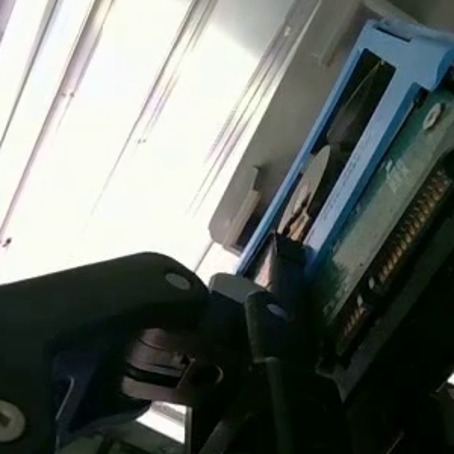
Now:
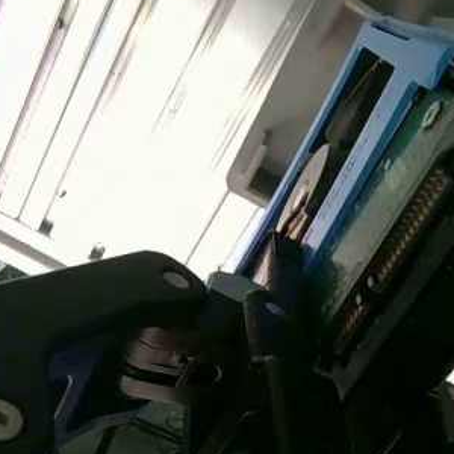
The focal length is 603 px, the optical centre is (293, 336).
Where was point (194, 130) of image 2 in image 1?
[168, 165]
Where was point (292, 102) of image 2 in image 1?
[294, 130]
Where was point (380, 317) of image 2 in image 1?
moved
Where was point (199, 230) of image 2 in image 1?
hidden
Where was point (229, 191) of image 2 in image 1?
[213, 242]
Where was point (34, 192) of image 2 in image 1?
out of view
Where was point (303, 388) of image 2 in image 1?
on the gripper
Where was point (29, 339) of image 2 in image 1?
on the gripper
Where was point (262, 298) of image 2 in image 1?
on the gripper
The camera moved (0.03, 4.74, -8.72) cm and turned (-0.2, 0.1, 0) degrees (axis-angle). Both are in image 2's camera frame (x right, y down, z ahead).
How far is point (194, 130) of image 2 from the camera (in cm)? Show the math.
In image 1: (168, 165)
Lens distortion: small
Corrected for the turn = (168, 165) rotated by (0.2, -0.1, 0) degrees = (167, 163)
Shift in y = 163 - 130 = 33 px
Pixels from centre = 163 - 336 = -173 px
Depth = (focal length × move down - pixels from centre × move ahead) / shift = (603 × 4.74 - (-173) × (-8.72)) / 33 = (2858.22 - 1508.56) / 33 = 1349.66 / 33 = 40.9 cm
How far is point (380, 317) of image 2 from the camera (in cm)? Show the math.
In image 1: it moved, so can't triangulate
Depth ≈ 11.5 cm
